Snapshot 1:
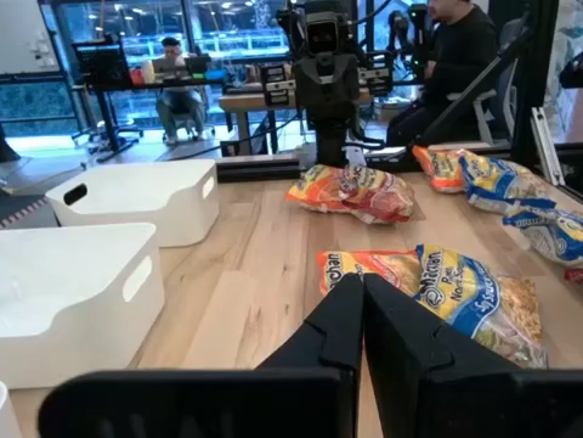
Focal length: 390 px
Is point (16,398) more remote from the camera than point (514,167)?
no

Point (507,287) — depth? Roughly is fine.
Approximately 13 inches.

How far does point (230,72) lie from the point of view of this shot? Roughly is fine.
Estimated at 142 inches.

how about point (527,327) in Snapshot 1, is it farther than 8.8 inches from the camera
yes

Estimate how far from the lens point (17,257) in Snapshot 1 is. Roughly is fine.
Its depth is about 17 inches.

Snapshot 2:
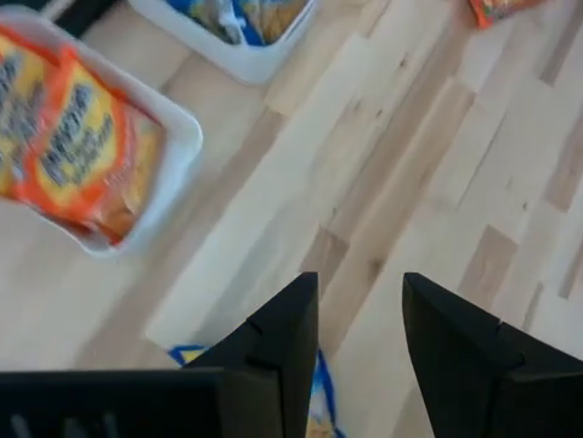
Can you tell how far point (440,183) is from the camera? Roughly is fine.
Somewhere near 18 inches.

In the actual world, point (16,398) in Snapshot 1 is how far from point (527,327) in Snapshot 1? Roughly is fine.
Best guess: 16 inches.

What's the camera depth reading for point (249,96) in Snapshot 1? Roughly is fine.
Around 81 inches.

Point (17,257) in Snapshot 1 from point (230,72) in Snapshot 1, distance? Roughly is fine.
About 137 inches.

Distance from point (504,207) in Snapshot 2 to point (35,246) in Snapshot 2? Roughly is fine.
About 20 inches apart.

